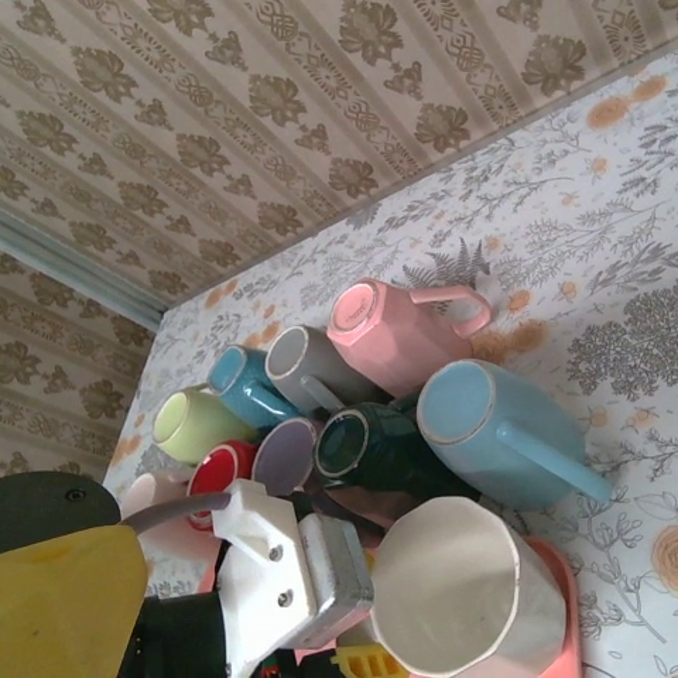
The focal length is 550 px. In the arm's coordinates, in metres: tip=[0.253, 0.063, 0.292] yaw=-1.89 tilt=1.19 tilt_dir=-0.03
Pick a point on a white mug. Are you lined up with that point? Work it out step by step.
White mug: pixel (471, 606)
Where the gripper would land if lowered vertically: right of the image
Error right in the image ≈ -0.123 m
Error up in the image ≈ 0.043 m
Image right, in the arm's axes = (cos(yaw), sin(yaw)) = (cos(-1.89), sin(-1.89)) = (-0.314, -0.949)
Image up, in the arm's axes = (-sin(yaw), cos(yaw)) = (0.949, -0.314)
Move = error right × image right + error up × image up = -0.123 × (-0.314, -0.949) + 0.043 × (0.949, -0.314) = (0.079, 0.103) m
Goal = tip + move = (0.253, 0.063) + (0.079, 0.103) = (0.332, 0.166) m
Length of the move = √(0.079² + 0.103²) = 0.130 m
Lined up (within 0.02 m)? 0.130 ≥ 0.02, so no
